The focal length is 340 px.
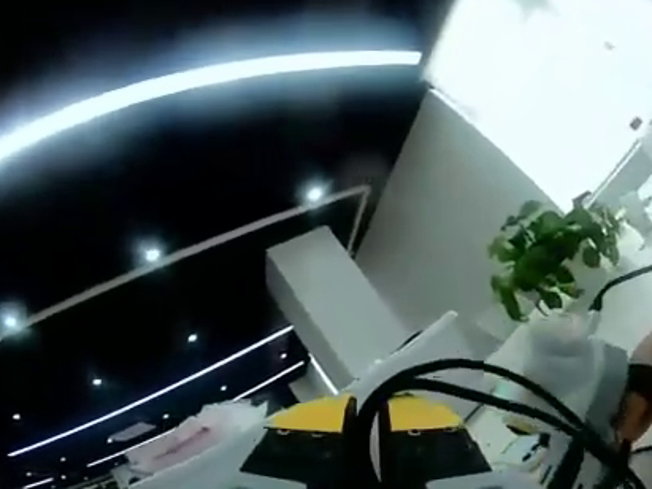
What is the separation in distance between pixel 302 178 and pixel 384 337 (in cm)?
169.6

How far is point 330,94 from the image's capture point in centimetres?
259.9

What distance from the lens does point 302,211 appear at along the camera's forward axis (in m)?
3.337

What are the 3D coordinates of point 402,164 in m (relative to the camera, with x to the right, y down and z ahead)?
(0.824, -0.878, 3.528)

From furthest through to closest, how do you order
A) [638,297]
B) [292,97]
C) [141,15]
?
[292,97] > [141,15] > [638,297]

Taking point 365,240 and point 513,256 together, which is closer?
point 513,256

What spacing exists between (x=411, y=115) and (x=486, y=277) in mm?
1840

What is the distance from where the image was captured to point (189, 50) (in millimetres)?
1685

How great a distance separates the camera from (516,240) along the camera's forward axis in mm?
838

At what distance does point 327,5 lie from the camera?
186.9 cm

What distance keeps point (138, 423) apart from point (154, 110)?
18.545 feet

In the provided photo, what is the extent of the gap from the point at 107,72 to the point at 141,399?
15.903 feet

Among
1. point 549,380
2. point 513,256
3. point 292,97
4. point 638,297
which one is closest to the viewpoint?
point 549,380

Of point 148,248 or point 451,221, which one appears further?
point 451,221

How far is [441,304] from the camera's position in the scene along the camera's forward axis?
3739mm

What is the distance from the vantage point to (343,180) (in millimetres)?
3538

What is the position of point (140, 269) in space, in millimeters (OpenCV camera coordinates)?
(-1667, 229, 2662)

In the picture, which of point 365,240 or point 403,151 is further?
point 365,240

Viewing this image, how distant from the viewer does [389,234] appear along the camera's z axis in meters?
4.159

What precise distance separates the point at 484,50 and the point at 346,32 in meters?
1.139

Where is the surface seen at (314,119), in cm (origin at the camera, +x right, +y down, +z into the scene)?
(-11.3, -106.1, 273.5)

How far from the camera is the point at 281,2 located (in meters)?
1.712

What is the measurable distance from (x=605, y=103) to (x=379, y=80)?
1907 mm
